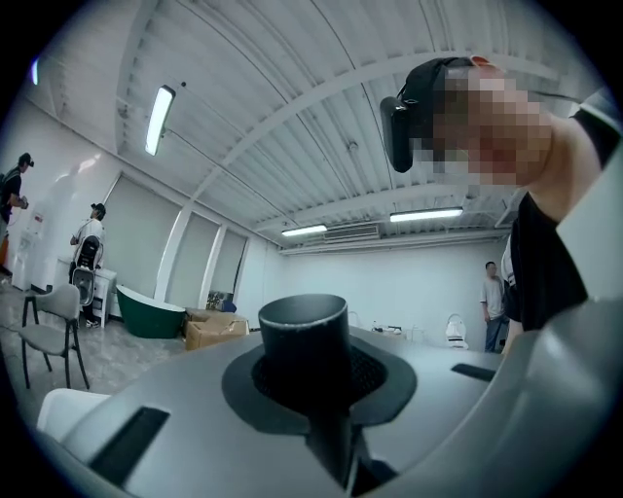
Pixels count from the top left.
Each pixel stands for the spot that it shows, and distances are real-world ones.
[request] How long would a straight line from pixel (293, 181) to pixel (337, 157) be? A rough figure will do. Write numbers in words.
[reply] Eighty-four centimetres
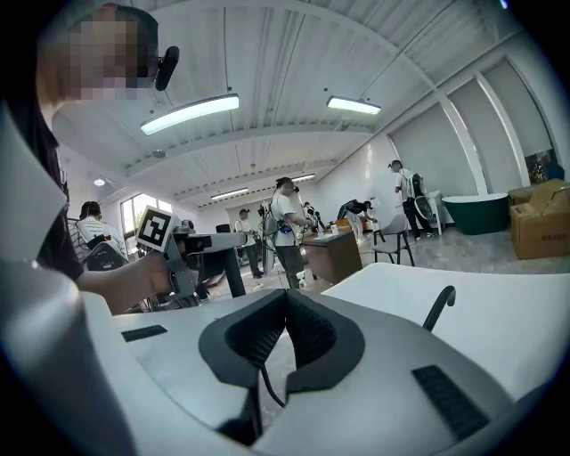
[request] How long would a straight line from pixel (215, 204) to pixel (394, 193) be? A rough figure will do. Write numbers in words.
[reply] Five hundred ninety-nine centimetres
